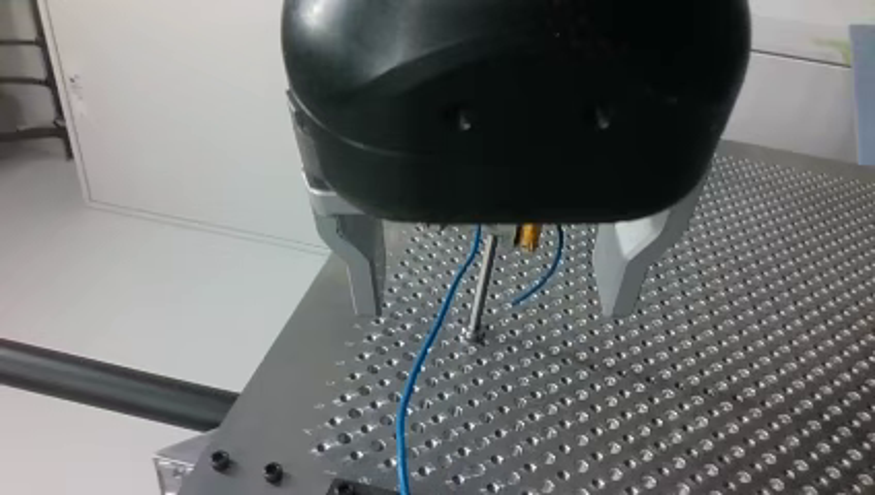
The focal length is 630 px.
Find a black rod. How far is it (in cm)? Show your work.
Position in the image: (147, 397)
Edge pixels: (109, 408), (118, 368)
Apparent size = √((118 − 109)² + (408 − 368)²) = 41 px
True size ≈ 2.7 cm
Distance = focal length × true size ÷ apparent size = 630 × 2.7 ÷ 41 = 41.5 cm
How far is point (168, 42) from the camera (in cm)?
144.0
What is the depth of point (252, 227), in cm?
168.7
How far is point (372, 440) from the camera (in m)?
0.374
